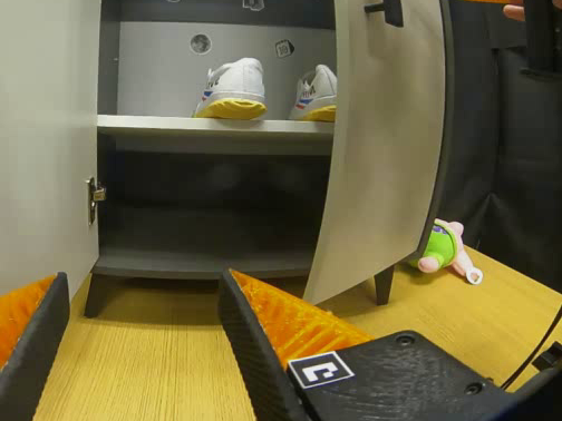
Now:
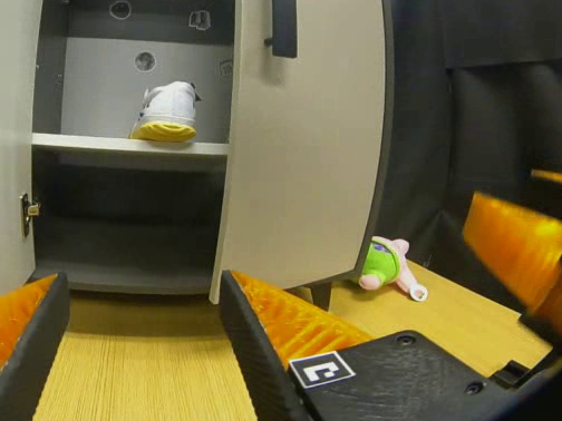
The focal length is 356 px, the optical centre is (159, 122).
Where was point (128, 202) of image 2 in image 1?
[189, 187]
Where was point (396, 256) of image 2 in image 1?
[454, 238]
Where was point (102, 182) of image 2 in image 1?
[162, 167]
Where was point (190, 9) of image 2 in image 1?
out of view
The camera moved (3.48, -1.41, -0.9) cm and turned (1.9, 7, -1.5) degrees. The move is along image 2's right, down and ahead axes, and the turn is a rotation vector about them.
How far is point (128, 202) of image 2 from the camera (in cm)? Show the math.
Match in image 1: (189, 187)
Lens distortion: too large to triangulate
Depth by eye ≈ 76.8 cm
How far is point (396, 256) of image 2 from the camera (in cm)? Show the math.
Match in image 1: (454, 238)
Lens distortion: too large to triangulate
Depth by eye ≈ 52.7 cm
